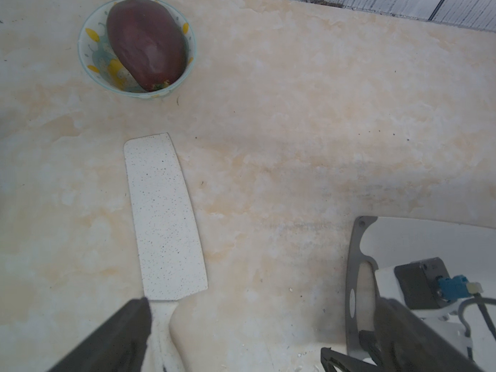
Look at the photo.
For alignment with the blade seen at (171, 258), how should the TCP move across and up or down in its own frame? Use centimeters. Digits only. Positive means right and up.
[-8.8, -11.6]

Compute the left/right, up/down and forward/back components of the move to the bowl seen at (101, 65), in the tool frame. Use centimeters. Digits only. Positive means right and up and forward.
[-16.6, 5.9, 22.1]

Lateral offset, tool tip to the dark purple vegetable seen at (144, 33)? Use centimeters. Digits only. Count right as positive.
-10.7

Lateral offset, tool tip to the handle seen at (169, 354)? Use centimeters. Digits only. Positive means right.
-8.4

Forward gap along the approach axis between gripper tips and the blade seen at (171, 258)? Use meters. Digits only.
0.127

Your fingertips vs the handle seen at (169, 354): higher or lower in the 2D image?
higher

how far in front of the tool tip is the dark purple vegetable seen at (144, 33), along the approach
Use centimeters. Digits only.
20.5

